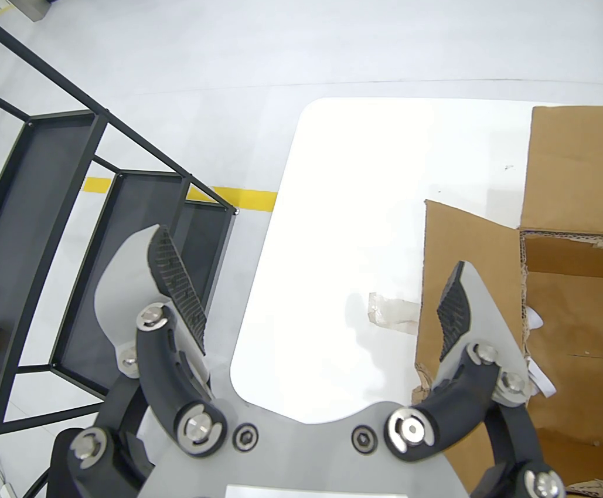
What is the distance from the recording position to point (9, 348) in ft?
1.837

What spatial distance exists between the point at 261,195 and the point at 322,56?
0.796 metres

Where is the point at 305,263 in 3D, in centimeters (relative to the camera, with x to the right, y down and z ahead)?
(0.6, 2.5, 49.3)

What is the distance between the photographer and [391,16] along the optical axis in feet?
4.369

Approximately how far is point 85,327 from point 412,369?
1.069 metres

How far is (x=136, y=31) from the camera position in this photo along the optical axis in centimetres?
188.8

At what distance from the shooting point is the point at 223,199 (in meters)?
1.309

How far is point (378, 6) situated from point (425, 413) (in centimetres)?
187.7

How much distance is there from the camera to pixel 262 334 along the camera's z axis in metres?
0.480

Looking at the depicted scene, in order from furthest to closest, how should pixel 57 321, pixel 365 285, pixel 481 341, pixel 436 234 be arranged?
pixel 57 321
pixel 365 285
pixel 436 234
pixel 481 341

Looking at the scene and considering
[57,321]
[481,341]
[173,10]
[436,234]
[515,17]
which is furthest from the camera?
[173,10]

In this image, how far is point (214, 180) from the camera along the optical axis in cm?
135.6

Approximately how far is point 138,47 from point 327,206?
86.94 inches

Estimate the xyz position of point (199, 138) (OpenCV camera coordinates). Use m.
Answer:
(-0.539, -0.582, 1.454)

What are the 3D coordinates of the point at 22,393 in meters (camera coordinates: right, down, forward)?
(-1.480, 0.770, 1.386)

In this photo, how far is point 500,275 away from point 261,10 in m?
2.022

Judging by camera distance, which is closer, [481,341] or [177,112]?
[481,341]

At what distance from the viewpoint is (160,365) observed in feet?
0.251

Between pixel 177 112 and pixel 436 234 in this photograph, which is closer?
pixel 436 234

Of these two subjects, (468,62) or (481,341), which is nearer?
(481,341)

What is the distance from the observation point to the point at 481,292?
0.109 m

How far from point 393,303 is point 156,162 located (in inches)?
60.36

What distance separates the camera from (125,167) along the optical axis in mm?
1565
